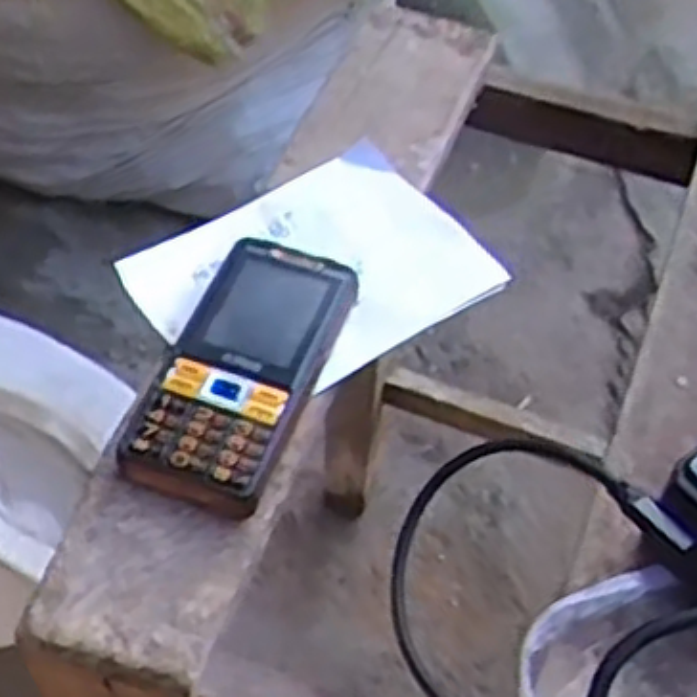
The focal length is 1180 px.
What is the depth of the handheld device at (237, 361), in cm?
47.6
